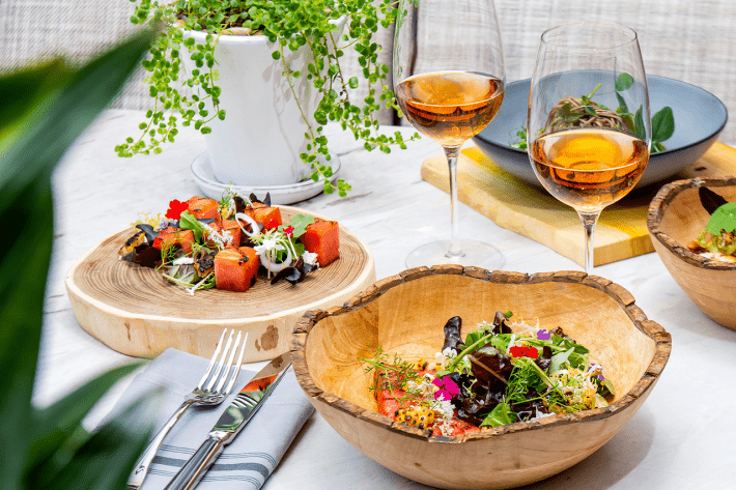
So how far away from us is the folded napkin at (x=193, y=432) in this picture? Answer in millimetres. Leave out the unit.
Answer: 789
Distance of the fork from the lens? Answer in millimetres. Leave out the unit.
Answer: 810
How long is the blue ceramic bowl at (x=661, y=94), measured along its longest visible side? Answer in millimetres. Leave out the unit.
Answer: 233
